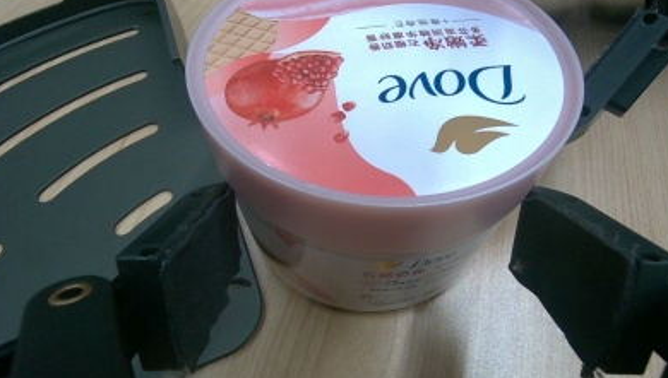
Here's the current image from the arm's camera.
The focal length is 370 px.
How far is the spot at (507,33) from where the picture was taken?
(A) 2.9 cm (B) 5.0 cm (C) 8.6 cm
C
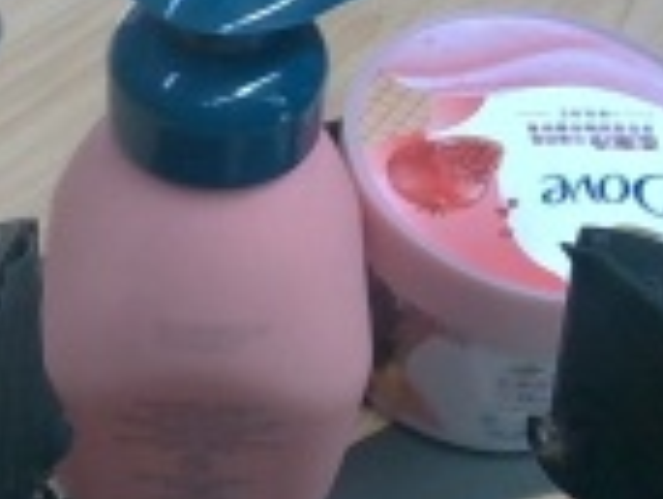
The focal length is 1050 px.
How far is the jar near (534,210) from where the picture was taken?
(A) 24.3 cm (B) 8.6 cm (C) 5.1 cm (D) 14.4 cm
A
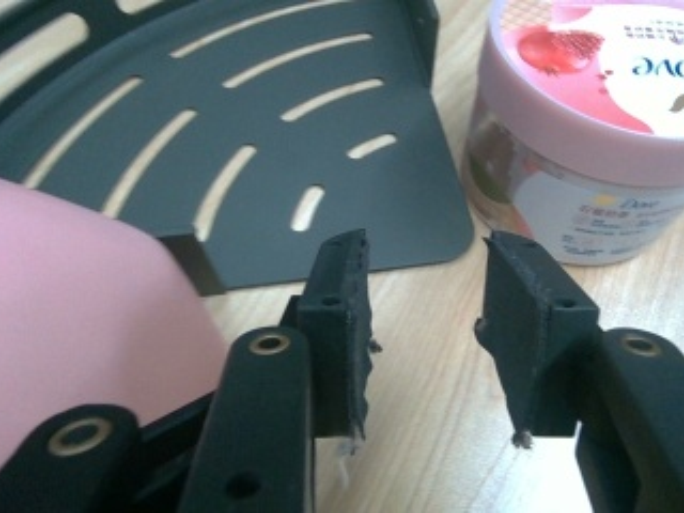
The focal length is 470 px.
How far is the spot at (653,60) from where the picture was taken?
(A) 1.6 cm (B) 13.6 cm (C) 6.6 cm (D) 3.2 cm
B
